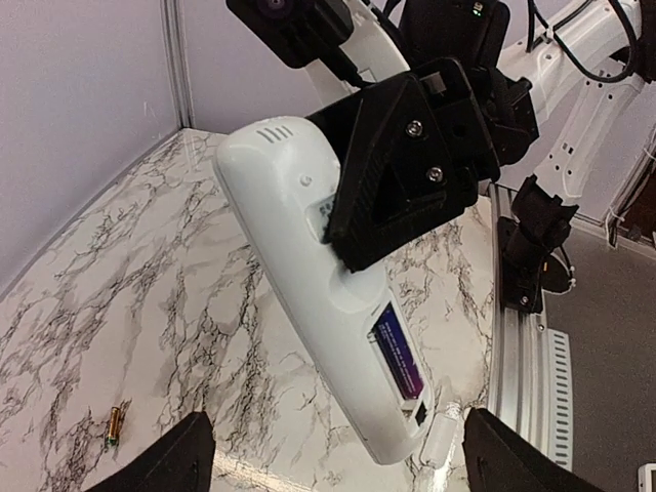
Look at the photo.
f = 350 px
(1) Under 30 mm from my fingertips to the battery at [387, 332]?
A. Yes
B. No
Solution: B. No
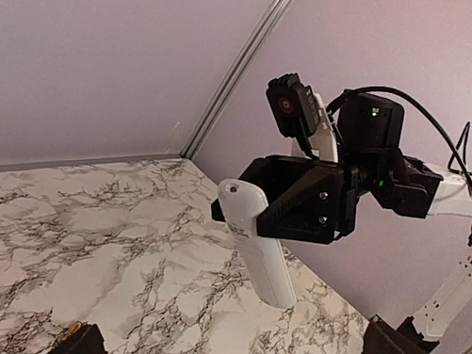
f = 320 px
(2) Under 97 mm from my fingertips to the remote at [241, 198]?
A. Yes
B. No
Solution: B. No
